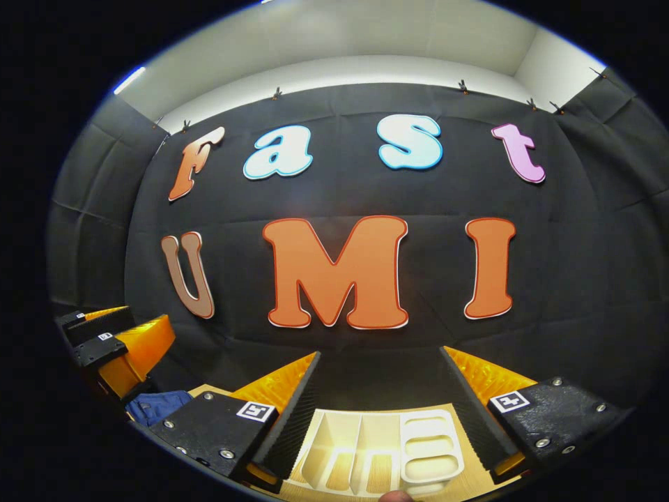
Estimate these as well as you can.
the spot at (458, 234) further than 270 millimetres from cam
(yes/no)

yes

the spot at (557, 284) further than 200 millimetres from cam
(yes/no)

yes

the spot at (331, 196) further than 1000 millimetres from cam
(yes/no)

no

the spot at (463, 292) further than 1000 millimetres from cam
(yes/no)

no

